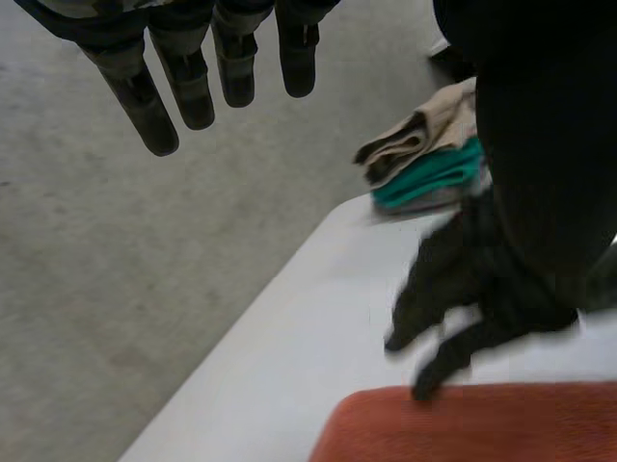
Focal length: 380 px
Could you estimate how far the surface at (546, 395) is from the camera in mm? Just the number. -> 270
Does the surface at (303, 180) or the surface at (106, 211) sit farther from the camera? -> surface at (303, 180)
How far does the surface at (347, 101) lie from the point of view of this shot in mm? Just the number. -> 1163
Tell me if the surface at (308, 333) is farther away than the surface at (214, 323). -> no
